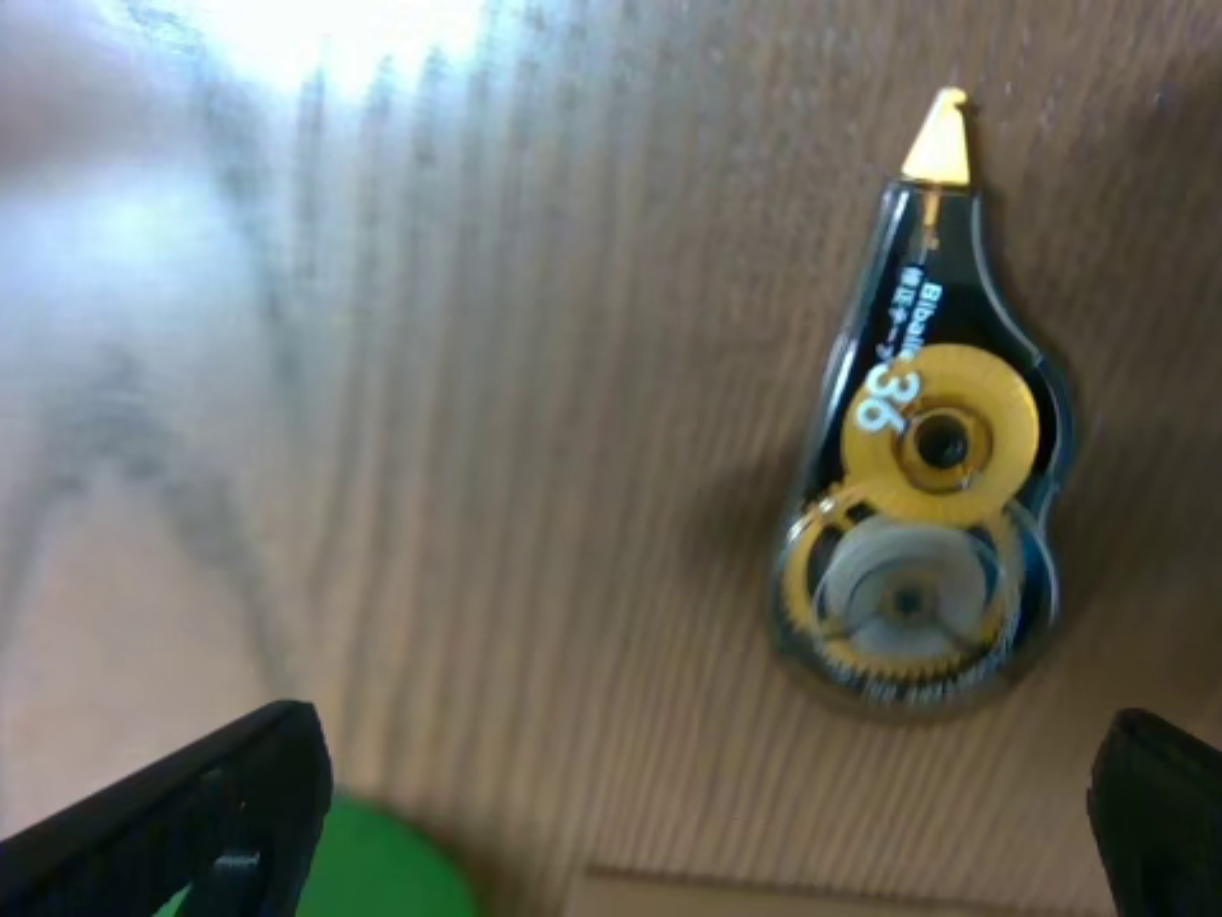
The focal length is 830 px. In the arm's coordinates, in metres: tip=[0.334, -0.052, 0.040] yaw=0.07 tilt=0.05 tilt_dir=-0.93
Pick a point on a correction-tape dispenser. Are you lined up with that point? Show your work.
Correction-tape dispenser: at (915, 485)
Spot straight below the gripper: (693, 509)
Offset right in the picture ≈ 0.036 m
Offset up in the picture ≈ 0.008 m
Picture right, in the arm's axes = (cos(yaw), sin(yaw)) = (cos(0.07), sin(0.07)) = (0.998, 0.070)
Picture up, in the arm's axes = (-sin(yaw), cos(yaw)) = (-0.070, 0.998)
Move = offset right · picture right + offset up · picture up = 0.036 · (0.998, 0.070) + 0.008 · (-0.070, 0.998) = (0.035, 0.011) m
Goal = tip + move = (0.334, -0.052) + (0.035, 0.011) = (0.369, -0.041) m
Distance to move = √(0.035² + 0.011²) = 0.037 m
Lined up (within 0.02 m)? 0.037 ≥ 0.02, so no
